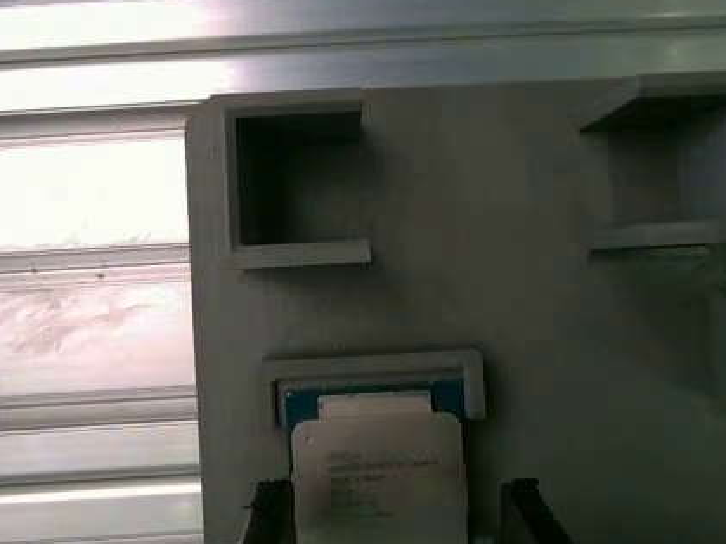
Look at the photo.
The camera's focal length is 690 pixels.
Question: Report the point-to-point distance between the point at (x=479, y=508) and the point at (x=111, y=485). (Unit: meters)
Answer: 0.101 metres

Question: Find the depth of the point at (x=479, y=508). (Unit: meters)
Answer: 0.183 metres

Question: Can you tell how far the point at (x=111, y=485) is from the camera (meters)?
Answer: 0.193 metres

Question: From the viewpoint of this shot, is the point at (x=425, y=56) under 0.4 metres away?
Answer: yes

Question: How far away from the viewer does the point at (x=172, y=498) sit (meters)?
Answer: 0.193 metres

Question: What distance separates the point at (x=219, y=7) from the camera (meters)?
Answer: 0.191 metres

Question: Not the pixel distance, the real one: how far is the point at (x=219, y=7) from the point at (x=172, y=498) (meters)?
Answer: 0.138 metres

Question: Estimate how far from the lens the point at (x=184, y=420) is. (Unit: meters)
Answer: 0.193 metres

